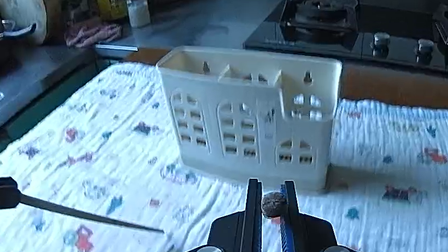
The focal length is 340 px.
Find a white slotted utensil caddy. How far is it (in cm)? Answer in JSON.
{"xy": [257, 117], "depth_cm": 34.1}
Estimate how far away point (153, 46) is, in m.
0.806
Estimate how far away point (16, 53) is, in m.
0.847
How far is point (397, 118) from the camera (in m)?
0.504
